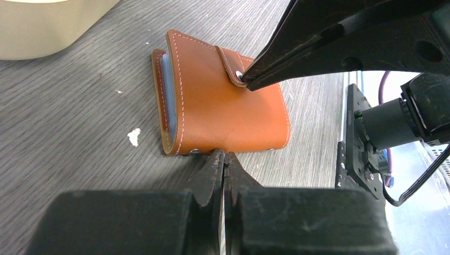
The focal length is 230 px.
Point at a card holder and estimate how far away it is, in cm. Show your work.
Location: (232, 119)
Edges: (218, 46), (224, 149)
Size in the image = sqrt((224 - 218)^2 + (149 - 46)^2) = 103 px
True size: about 7.2 cm
Depth = focal length * true size / size in the image = 230 * 7.2 / 103 = 16.1 cm
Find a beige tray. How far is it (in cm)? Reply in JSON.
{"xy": [42, 24], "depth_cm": 8.4}
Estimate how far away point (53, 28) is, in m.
0.089
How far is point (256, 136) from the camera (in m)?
0.162
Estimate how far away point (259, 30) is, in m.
0.262
